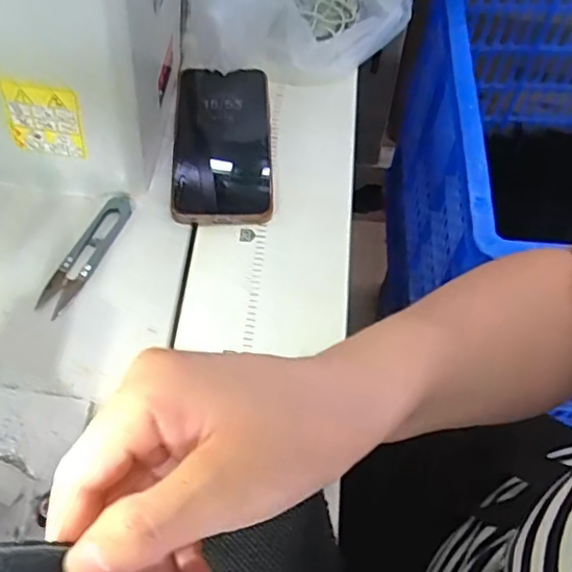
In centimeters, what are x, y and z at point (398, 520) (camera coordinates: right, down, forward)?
(8.2, 17.2, 45.4)

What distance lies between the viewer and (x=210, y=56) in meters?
0.498

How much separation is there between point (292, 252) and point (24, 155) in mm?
204

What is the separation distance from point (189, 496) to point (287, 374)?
0.176 feet

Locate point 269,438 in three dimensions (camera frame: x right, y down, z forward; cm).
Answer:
(-0.6, 4.9, 19.6)

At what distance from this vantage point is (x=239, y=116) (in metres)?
0.499

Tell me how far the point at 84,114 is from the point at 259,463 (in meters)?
0.277

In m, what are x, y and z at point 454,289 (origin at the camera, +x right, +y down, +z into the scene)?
(0.087, 0.002, 0.327)

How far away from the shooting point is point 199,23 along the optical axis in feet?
1.547

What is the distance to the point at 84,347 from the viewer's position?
387mm

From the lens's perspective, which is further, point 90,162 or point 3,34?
point 90,162

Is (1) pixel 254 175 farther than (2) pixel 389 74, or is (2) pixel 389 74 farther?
(2) pixel 389 74

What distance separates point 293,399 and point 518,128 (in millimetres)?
897

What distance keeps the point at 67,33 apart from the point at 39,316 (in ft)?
0.583

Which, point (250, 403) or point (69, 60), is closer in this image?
point (250, 403)

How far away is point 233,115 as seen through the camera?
0.499 m

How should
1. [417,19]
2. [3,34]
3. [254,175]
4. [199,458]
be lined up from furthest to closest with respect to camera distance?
[417,19] → [254,175] → [3,34] → [199,458]

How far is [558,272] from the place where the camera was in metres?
0.352

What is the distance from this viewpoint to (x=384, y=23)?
540mm

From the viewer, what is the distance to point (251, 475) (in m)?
0.192

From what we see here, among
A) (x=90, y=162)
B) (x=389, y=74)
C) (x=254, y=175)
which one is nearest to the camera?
(x=90, y=162)

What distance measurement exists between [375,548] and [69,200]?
1.121 ft

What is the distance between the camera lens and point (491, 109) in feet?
3.137
